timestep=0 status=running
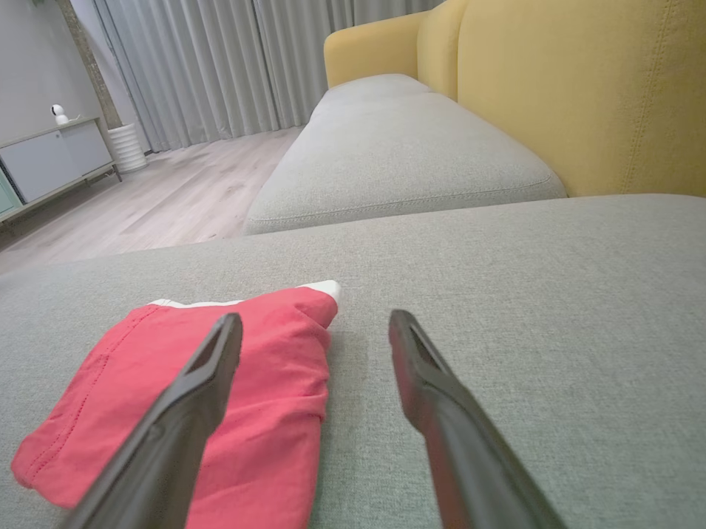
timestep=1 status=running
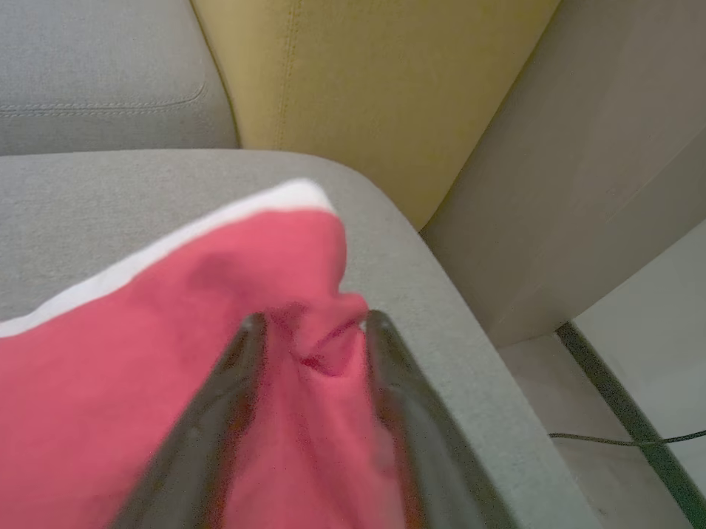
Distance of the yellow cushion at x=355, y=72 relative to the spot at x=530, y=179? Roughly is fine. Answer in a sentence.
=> It comes to 0.26 metres.
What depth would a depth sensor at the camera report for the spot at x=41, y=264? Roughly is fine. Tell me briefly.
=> Around 0.17 metres.
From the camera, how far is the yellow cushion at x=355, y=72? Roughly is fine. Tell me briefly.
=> Estimated at 0.36 metres.
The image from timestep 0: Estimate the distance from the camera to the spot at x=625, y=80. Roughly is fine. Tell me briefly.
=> Somewhere near 0.52 metres.
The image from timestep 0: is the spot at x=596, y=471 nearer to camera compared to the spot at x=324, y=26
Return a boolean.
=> True
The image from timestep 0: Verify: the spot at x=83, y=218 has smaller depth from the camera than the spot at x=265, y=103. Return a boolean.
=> True
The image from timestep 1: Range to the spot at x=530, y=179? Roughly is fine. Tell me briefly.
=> About 0.49 metres.
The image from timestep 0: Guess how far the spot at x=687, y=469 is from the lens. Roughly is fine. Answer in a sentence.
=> The camera is 0.17 metres from the spot at x=687, y=469.
